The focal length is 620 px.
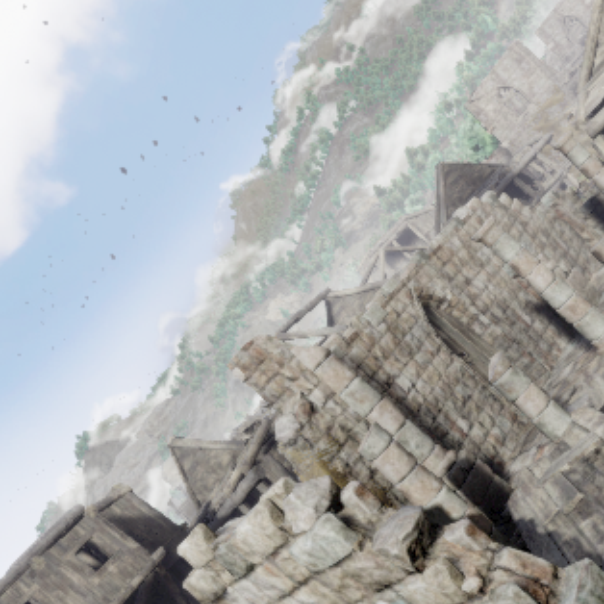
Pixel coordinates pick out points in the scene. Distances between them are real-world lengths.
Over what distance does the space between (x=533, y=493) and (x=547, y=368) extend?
22.0 feet

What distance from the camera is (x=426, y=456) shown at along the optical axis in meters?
11.6

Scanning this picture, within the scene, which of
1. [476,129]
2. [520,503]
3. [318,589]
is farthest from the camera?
[476,129]

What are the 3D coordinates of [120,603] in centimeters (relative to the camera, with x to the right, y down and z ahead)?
(-575, 952, 1842)

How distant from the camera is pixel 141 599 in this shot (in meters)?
19.2

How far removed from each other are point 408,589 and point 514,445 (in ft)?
33.2

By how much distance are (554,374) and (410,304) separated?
428 cm

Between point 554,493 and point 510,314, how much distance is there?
328 inches

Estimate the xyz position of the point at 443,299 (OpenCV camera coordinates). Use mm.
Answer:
(3686, 12, 15982)

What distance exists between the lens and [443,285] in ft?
53.4

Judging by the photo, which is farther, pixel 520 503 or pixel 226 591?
pixel 520 503

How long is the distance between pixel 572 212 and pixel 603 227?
1240 mm

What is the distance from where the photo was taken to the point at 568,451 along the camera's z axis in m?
9.82

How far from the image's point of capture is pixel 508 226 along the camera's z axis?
19650mm

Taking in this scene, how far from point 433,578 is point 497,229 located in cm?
1068

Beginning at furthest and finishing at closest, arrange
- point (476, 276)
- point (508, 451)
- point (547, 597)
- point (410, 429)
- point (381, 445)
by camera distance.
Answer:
point (476, 276) > point (508, 451) > point (410, 429) > point (381, 445) > point (547, 597)

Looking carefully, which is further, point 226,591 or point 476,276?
point 476,276

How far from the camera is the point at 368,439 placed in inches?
341

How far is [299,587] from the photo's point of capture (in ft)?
18.0

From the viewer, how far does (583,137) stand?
52391 mm

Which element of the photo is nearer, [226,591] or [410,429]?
[226,591]

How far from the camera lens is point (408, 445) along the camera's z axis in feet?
38.3

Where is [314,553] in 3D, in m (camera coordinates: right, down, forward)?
(0.11, 2.16, 4.98)
